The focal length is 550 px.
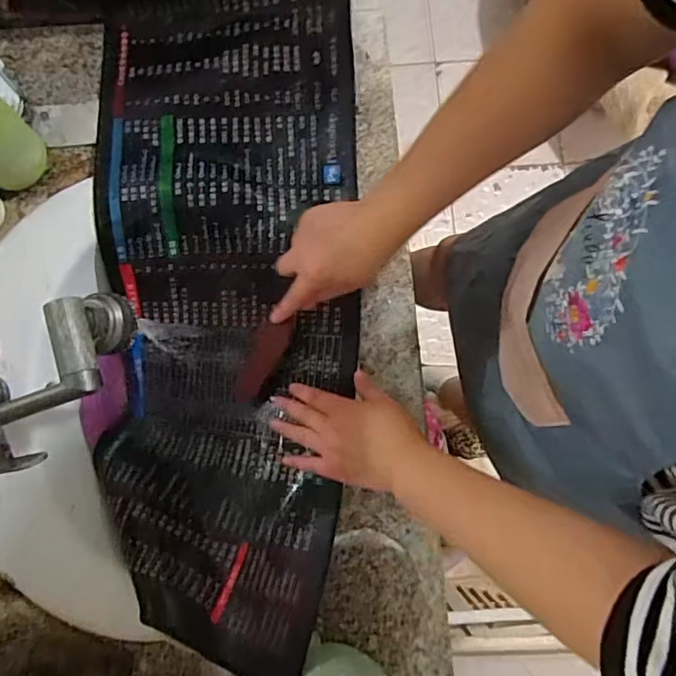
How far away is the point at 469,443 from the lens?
3.950 ft

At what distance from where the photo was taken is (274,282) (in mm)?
610

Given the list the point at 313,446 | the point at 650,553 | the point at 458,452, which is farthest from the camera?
the point at 458,452

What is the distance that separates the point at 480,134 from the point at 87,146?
44.8 cm

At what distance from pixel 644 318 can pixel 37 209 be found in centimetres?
59.4

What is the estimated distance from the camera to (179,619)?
1.652 feet

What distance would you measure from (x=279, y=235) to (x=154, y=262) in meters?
0.15

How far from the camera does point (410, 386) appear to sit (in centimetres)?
60.8

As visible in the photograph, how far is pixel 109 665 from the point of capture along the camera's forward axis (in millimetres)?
539

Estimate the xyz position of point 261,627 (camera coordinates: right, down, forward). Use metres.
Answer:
(-0.071, 0.259, 0.511)

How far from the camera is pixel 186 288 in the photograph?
0.63 m

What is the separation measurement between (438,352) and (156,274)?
0.88 meters

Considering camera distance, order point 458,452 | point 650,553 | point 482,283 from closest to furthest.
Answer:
point 650,553 → point 482,283 → point 458,452

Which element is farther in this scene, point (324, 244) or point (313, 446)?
point (313, 446)

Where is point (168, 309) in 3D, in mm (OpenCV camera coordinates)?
(-205, -35, 645)

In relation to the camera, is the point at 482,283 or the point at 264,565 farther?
the point at 482,283

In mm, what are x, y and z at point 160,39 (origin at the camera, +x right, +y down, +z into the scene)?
(-216, -364, 630)

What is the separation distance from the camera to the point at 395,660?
1.893 feet

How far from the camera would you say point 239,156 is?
2.034ft

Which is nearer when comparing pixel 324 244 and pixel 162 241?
pixel 324 244

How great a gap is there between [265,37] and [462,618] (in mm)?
1011

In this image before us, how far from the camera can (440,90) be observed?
1.45m

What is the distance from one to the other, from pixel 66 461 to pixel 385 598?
0.37m
